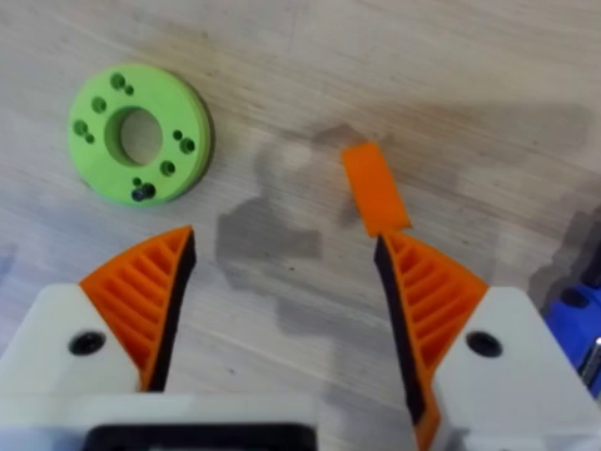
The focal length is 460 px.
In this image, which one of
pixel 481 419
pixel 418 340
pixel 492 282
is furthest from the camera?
pixel 492 282

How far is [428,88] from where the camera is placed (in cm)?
28.1

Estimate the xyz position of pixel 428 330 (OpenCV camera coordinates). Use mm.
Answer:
(35, 29, 129)

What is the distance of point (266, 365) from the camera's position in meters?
0.326

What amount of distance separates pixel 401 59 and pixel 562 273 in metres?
0.170

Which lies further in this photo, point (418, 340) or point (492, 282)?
point (492, 282)

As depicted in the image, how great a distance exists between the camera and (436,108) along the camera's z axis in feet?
0.929

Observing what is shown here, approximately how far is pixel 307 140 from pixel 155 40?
0.375 feet

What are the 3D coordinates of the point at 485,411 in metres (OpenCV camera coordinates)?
(0.039, 0.040, 0.100)

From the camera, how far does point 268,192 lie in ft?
0.981

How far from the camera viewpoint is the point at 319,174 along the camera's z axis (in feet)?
0.968

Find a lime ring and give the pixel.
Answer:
(139,130)

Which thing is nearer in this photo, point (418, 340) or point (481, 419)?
point (481, 419)

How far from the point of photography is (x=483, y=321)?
126 mm

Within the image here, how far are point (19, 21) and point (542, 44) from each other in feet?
1.059

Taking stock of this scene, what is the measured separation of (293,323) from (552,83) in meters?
0.219

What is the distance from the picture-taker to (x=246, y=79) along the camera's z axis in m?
0.284

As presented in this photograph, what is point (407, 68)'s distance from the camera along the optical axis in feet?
0.915
